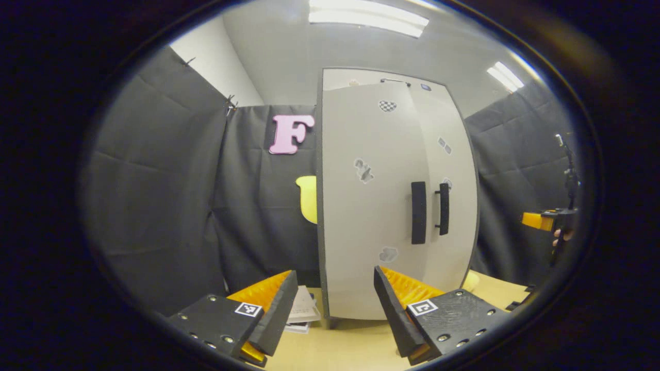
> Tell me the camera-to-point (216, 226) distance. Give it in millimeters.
732 millimetres, roughly.
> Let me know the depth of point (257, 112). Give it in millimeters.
The depth is 1017 millimetres.
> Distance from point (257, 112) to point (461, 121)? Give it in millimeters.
Straight line: 1240 millimetres.
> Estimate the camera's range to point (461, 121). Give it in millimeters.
About 426 millimetres.
